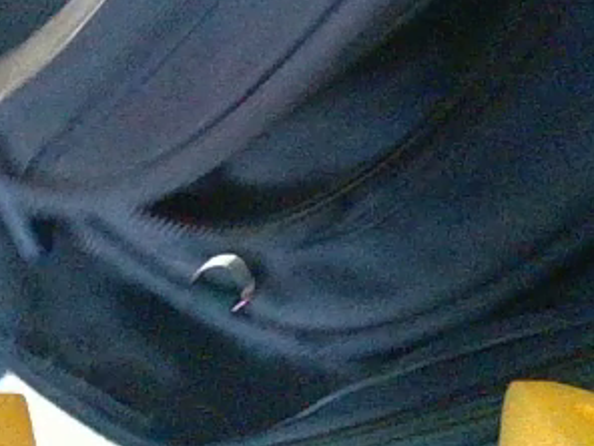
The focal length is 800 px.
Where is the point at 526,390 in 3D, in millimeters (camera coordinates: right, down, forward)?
(25, 18, 89)

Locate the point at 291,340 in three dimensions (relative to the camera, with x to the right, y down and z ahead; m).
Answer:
(-0.001, 0.023, 0.161)

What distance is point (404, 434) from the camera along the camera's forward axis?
0.15m

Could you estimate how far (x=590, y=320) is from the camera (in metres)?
0.13

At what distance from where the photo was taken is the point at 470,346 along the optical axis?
0.14 m

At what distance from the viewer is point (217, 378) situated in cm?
16.9

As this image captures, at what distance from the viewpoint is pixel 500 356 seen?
140mm

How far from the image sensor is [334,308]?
0.15 m

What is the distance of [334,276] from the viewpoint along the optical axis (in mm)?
154

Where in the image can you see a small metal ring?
(229, 276)

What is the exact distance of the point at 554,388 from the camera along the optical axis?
89 millimetres
